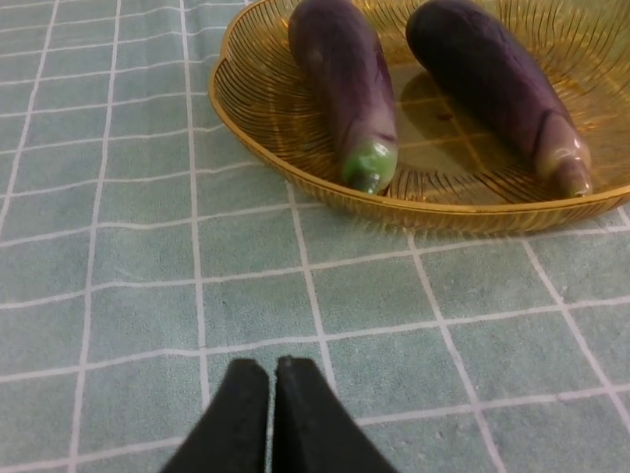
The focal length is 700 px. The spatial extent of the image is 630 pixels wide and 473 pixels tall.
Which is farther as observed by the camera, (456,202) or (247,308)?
(456,202)

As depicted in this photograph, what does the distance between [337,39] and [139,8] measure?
20.2cm

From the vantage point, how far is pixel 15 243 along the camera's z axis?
12.57 inches

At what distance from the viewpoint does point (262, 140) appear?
361mm

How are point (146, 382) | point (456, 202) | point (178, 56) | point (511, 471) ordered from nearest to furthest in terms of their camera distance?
point (511, 471), point (146, 382), point (456, 202), point (178, 56)

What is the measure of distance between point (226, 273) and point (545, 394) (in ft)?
0.437

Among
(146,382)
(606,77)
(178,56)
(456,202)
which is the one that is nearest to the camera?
(146,382)

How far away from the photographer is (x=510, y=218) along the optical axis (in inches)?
11.17

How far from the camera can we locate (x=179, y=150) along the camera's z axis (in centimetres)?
37.3

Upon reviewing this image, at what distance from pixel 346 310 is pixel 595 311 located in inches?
3.76

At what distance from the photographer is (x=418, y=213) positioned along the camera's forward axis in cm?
28.2

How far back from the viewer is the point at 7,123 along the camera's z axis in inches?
15.49

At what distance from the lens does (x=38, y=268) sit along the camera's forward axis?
30.7 cm

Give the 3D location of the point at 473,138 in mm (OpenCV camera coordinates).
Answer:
(81, -51, 373)

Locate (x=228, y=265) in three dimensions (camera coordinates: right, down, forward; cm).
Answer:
(-3.8, 1.3, 30.6)

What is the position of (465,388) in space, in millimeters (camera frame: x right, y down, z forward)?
(54, 55, 259)

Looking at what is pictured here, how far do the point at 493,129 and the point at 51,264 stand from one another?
23.0 centimetres

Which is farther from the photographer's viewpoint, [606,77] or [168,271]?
[606,77]

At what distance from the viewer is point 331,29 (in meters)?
0.375

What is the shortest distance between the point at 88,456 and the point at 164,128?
0.667ft

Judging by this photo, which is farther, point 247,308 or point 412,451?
point 247,308

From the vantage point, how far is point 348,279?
11.79 inches

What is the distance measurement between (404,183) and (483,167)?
0.040m
